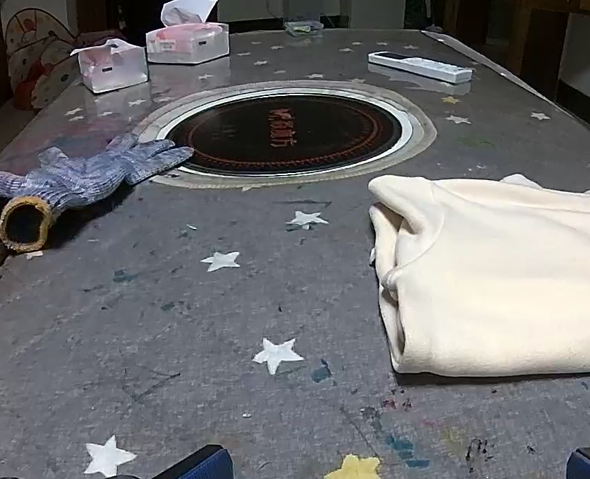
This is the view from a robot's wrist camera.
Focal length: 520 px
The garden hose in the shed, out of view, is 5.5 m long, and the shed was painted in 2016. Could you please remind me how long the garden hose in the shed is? 5.5 m
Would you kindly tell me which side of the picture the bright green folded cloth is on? It's on the right, but it's cream, not green.
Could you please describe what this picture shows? A grey table with a star pattern and a round black inset panel holds a folded cream cloth, a knitted glove, two tissue boxes and a white remote.
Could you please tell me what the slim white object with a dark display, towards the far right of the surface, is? It looks like a remote control.
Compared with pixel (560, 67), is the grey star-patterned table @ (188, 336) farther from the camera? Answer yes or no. No.
